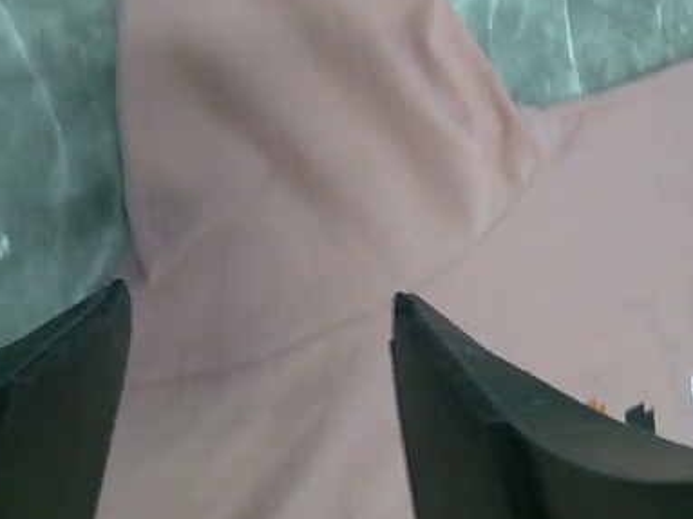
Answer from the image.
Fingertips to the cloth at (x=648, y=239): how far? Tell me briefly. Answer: About 28.4 cm from the cloth at (x=648, y=239).
